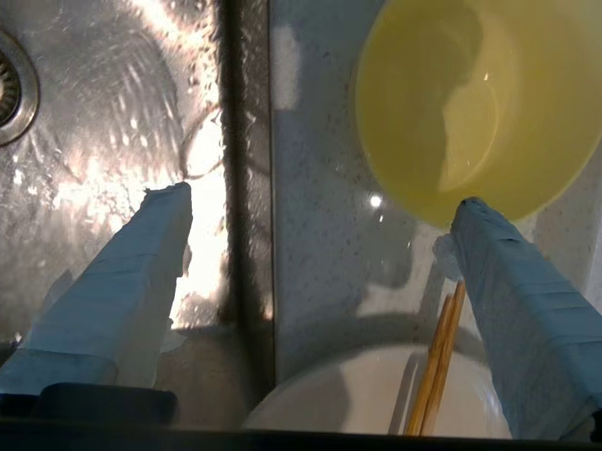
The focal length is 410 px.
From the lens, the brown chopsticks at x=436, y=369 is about 24.4 centimeters away.
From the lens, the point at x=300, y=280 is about 23.2 centimeters away.
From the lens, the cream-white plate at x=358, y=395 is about 25.3 centimeters away.
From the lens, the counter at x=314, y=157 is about 22.0 centimeters away.
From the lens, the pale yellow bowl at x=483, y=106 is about 23.4 centimeters away.
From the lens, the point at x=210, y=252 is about 43.4 centimeters away.
